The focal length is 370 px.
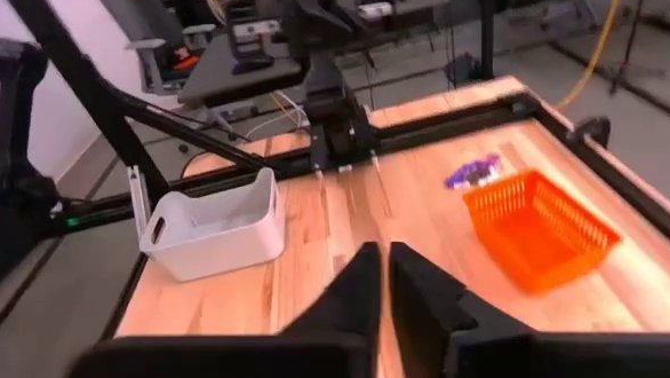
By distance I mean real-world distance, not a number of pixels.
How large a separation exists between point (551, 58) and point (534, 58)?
4.63 inches

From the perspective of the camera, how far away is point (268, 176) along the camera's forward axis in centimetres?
60.6

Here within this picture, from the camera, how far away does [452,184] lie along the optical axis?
58.7 cm

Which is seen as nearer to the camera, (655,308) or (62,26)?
(655,308)

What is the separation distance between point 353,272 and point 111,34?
11.548 ft

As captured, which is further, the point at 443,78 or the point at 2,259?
the point at 443,78

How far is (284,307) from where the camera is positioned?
486mm

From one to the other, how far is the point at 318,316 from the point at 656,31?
12.073ft

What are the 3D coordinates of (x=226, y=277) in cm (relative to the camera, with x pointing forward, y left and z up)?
(55.3, 15.9, -13.1)

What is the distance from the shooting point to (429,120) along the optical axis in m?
0.730

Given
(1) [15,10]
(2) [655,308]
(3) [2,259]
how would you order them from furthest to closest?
(3) [2,259] → (1) [15,10] → (2) [655,308]

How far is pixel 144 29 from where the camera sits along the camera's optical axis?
97.00 inches

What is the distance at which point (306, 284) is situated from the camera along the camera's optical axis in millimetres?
505

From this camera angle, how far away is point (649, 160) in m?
1.641

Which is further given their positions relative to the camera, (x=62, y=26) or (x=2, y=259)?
(x=2, y=259)

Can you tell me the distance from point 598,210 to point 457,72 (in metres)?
2.448

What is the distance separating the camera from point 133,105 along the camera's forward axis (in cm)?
61.5

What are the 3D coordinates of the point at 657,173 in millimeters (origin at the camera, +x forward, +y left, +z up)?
(1577, -1455, 69)

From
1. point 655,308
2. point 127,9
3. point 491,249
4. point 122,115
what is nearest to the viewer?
point 655,308

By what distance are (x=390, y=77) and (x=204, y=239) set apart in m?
2.748

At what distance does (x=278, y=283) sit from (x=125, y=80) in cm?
322.8

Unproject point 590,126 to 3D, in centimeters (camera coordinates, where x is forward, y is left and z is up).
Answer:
(56.7, -40.8, 9.9)

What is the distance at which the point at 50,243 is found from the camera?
2.307 m
